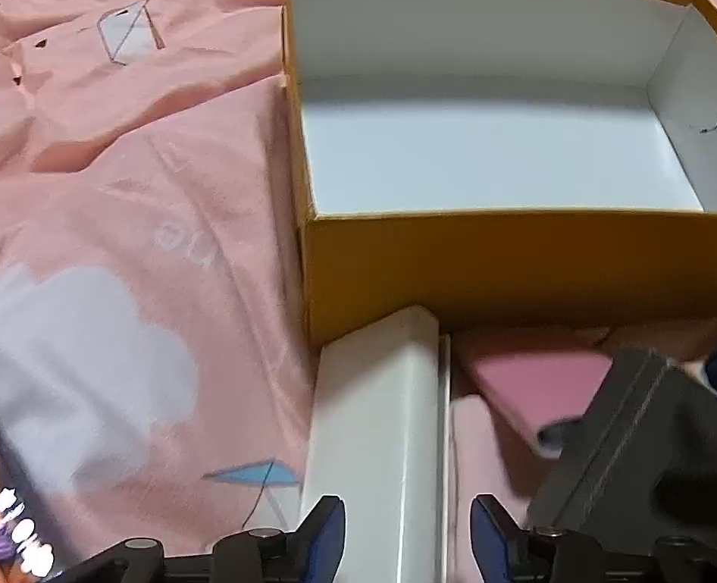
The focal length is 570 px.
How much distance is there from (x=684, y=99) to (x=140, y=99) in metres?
0.395

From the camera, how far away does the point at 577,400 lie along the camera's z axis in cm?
22.1

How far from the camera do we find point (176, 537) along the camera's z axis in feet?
0.546

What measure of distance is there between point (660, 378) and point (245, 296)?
8.34 inches

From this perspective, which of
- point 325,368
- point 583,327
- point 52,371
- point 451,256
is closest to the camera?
point 52,371

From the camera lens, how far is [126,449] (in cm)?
18.1

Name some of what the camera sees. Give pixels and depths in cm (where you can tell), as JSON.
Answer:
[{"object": "pink cloud-print duvet", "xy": [50, 170]}, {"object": "dark grey square box", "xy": [624, 443], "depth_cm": 16.7}, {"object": "long white rectangular case", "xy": [378, 474], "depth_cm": 21.0}]

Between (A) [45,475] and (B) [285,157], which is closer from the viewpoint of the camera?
(A) [45,475]

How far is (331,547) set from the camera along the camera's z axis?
12.0 centimetres

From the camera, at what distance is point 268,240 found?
0.315 meters

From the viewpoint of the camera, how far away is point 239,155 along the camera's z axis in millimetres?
337

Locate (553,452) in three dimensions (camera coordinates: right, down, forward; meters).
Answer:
(0.075, 0.060, 0.201)

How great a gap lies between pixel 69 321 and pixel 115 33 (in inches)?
13.08

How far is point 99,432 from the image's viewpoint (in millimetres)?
176

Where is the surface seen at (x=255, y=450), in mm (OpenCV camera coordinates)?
(-45, 67, 233)

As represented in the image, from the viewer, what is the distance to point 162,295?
235mm

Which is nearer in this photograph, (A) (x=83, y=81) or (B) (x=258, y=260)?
(B) (x=258, y=260)

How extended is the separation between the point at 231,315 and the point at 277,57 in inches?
9.57
